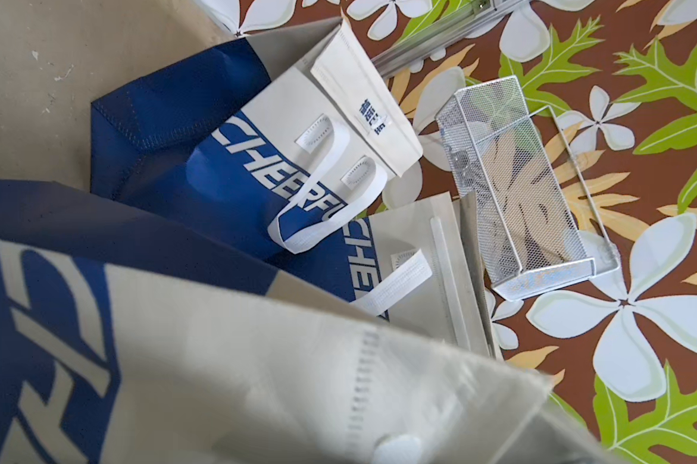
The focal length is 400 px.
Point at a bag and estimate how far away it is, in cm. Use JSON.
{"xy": [253, 143], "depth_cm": 29.9}
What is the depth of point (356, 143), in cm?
34.5
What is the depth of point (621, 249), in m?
0.544
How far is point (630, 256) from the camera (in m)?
0.538
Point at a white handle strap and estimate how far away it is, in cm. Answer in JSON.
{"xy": [300, 242], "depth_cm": 41.7}
